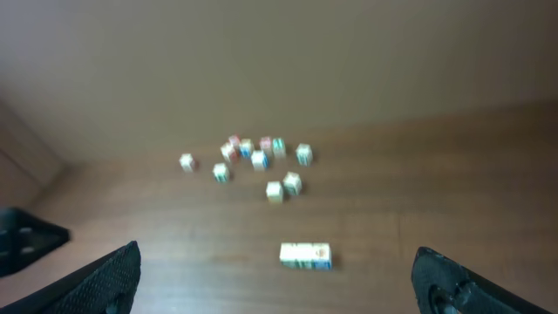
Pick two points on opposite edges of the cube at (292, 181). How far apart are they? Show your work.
Actual size ~ 5.0 cm
Edges: (292, 173), (292, 194)
Size in the image = 194 - 173 = 21 px
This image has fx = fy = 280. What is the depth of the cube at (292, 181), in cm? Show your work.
Depth = focal length * actual size / size in the image = 280 * 5.0 / 21 = 66.7 cm
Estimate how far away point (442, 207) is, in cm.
53.8
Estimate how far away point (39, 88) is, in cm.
82.9
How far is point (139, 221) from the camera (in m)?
0.727
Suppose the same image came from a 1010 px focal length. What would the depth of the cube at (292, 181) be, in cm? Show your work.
Depth = focal length * actual size / size in the image = 1010 * 5.0 / 21 = 240.5 cm
